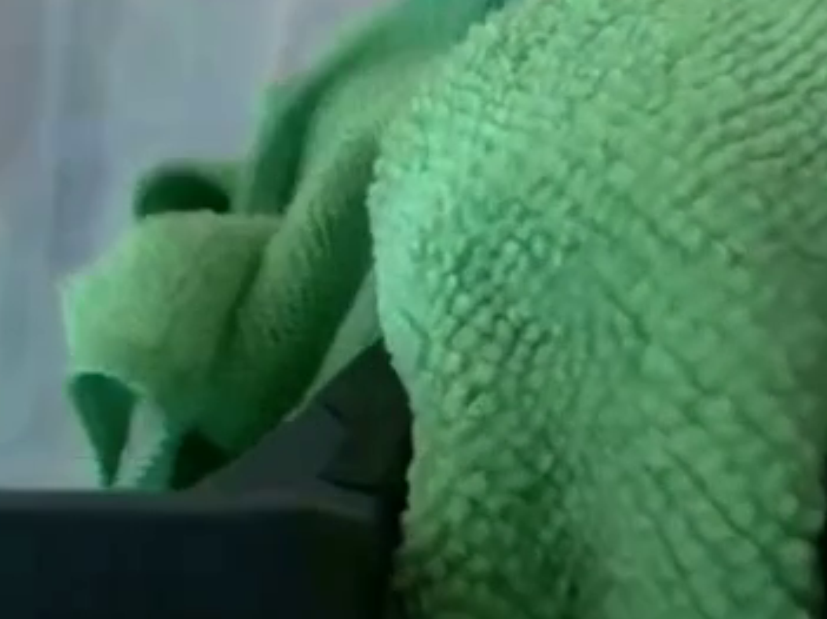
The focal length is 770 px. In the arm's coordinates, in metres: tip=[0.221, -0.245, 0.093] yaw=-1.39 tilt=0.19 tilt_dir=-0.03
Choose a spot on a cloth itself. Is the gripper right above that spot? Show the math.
Cloth itself: at (472, 486)
Going straight down, the gripper lands at: (523, 344)
Offset right in the image ≈ -0.010 m
Offset up in the image ≈ 0.003 m
Image right, in the arm's axes = (cos(yaw), sin(yaw)) = (cos(-1.39), sin(-1.39)) = (0.180, -0.984)
Image up, in the arm's axes = (-sin(yaw), cos(yaw)) = (0.984, 0.180)
Move = offset right × image right + offset up × image up = -0.010 × (0.180, -0.984) + 0.003 × (0.984, 0.180) = (0.001, 0.010) m
Goal = tip + move = (0.221, -0.245) + (0.001, 0.010) = (0.222, -0.235) m
Distance to move = √(0.001² + 0.010²) = 0.010 m
Lined up (within 0.02 m)? 0.010 < 0.02, so yes
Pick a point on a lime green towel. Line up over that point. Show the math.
Lime green towel: at (639, 253)
Going straight down, the gripper lands at: (523, 344)
Offset right in the image ≈ 0.005 m
Offset up in the image ≈ 0.021 m
Image right, in the arm's axes = (cos(yaw), sin(yaw)) = (cos(-1.39), sin(-1.39)) = (0.180, -0.984)
Image up, in the arm's axes = (-sin(yaw), cos(yaw)) = (0.984, 0.180)
Move = offset right × image right + offset up × image up = 0.005 × (0.180, -0.984) + 0.021 × (0.984, 0.180) = (0.022, -0.001) m
Goal = tip + move = (0.221, -0.245) + (0.022, -0.001) = (0.243, -0.246) m
Distance to move = √(0.022² + (-0.001)²) = 0.022 m
Lined up already (within 0.02 m)? 0.022 ≥ 0.02, so no
